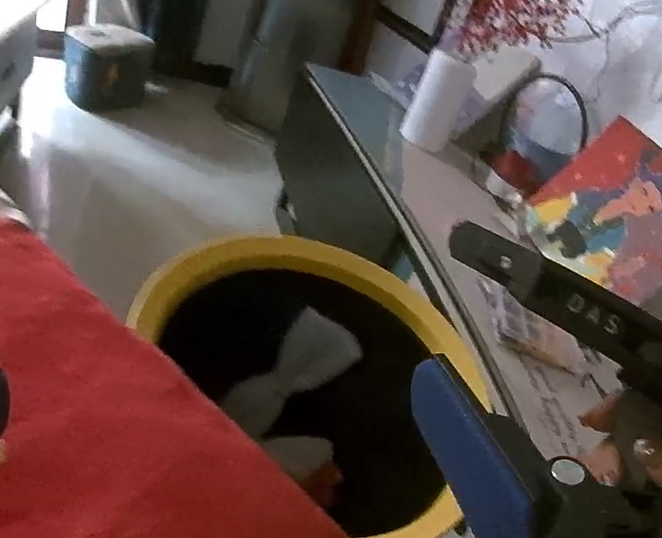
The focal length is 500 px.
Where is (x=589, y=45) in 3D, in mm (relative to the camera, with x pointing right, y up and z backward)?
(557, 424, -847)

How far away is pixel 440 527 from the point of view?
0.27m

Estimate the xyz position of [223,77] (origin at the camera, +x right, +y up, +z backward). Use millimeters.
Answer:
(-431, 811, -1963)

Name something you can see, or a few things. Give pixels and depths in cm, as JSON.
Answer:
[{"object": "red floral cloth", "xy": [60, 446], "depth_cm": 15.6}, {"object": "small teal box", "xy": [108, 66], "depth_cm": 142.0}, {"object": "yellow-rimmed black trash bin", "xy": [401, 292], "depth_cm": 43.6}, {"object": "colourful painting", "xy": [617, 220], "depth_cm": 73.7}]

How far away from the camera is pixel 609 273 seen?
0.71 m

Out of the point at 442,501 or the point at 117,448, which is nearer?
the point at 117,448

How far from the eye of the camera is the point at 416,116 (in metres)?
0.97

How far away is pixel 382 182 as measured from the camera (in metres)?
0.84

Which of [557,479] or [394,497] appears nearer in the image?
[557,479]

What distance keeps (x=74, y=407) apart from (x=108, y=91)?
1599mm

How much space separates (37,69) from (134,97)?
492 millimetres

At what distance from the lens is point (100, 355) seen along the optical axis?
19.7 centimetres

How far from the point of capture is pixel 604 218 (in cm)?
75.6

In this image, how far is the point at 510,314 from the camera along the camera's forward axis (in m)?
0.59

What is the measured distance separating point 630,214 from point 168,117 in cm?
149.2

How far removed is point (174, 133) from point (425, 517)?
5.070 ft

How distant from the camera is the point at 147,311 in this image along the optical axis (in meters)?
0.31

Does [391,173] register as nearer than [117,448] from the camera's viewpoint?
No
